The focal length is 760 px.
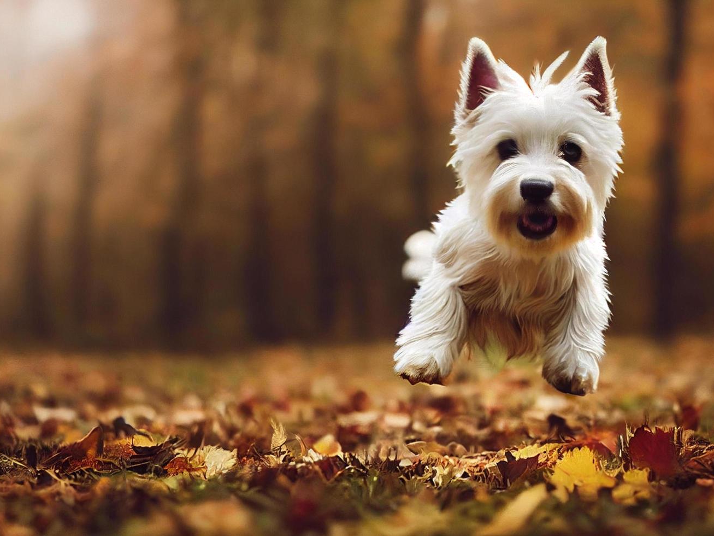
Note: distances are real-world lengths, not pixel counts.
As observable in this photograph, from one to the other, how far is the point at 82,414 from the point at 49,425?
1.88 feet

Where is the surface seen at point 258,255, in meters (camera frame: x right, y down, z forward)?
(-1.66, -0.21, 12.73)

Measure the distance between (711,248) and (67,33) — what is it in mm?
12142

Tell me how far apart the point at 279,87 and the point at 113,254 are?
4.97 m

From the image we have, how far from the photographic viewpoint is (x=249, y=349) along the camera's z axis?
1173 centimetres

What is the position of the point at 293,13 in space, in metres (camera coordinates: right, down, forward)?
(-1.04, -4.18, 12.41)

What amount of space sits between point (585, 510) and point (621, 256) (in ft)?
30.4

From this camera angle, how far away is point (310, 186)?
12.3 m

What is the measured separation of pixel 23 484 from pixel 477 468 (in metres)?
1.55

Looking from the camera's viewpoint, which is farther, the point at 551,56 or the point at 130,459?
the point at 551,56

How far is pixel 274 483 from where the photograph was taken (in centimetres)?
239

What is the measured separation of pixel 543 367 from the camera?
255cm

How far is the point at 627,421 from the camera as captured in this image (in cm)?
339

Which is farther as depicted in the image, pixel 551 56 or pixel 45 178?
pixel 45 178

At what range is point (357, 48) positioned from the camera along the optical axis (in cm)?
1178

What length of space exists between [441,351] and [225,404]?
2.36 m

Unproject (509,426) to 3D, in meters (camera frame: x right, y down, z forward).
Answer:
(0.71, 0.74, 3.53)

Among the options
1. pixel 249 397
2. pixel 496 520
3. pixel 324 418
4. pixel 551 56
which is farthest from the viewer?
pixel 551 56

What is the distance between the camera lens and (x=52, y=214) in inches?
619

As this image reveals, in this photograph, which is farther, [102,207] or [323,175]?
[102,207]

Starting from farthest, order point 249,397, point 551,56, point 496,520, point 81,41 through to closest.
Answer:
point 81,41 → point 551,56 → point 249,397 → point 496,520

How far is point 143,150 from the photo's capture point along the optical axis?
1361cm

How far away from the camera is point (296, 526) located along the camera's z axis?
1981 mm
